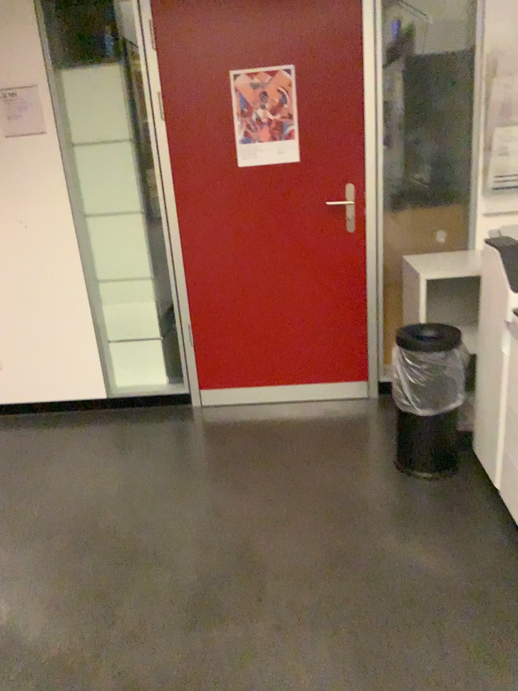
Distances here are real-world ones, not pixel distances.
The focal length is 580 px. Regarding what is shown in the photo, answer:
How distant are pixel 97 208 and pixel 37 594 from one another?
6.17 feet

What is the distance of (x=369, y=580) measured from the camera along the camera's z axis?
73.3 inches

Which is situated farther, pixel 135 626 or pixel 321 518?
pixel 321 518

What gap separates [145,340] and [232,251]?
74cm

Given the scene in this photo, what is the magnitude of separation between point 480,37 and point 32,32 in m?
2.03

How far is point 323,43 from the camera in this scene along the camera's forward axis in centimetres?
260

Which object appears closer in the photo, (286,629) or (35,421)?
(286,629)

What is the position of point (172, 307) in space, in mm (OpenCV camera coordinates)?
(-463, -164, 3135)

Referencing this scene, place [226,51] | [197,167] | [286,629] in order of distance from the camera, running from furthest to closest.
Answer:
[197,167] > [226,51] > [286,629]

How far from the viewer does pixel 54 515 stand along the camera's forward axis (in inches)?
92.5

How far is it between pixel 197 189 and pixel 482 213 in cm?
138

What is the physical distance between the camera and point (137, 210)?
9.89ft

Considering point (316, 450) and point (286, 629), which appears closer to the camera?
point (286, 629)

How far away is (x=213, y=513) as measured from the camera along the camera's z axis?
2.28 m

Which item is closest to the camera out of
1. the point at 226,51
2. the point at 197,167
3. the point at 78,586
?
the point at 78,586

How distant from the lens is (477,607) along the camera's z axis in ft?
5.67

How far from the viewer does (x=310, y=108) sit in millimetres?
2689

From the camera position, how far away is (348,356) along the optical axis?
10.1ft

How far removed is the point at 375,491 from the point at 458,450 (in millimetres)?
439

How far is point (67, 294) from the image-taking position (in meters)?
3.06

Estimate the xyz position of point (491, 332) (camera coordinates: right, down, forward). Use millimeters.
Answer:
(871, -22, 2154)

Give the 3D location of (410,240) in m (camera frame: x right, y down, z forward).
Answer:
(0.79, -0.51, 2.98)

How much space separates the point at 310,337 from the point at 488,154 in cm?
122
